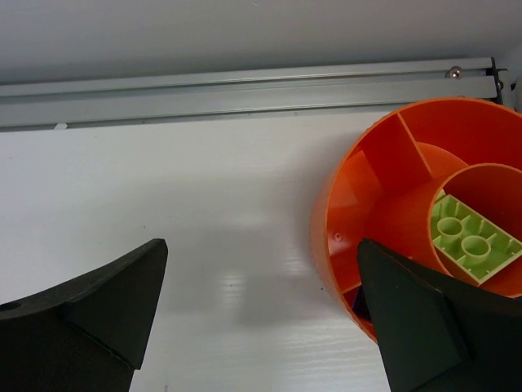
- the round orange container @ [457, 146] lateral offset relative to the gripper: right 14 cm
